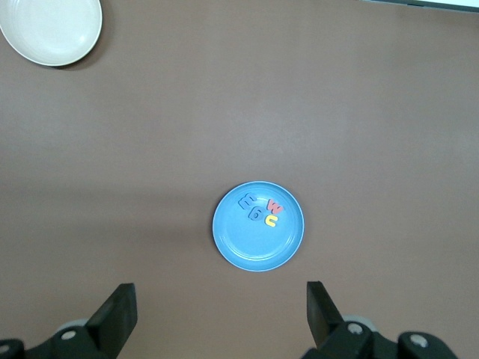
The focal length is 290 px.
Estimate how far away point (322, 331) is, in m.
0.12
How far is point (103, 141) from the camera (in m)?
0.61
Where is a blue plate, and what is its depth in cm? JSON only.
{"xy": [258, 250], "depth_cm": 64.4}
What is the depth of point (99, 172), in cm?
61.9
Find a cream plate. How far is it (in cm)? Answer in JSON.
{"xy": [50, 26], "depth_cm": 59.0}
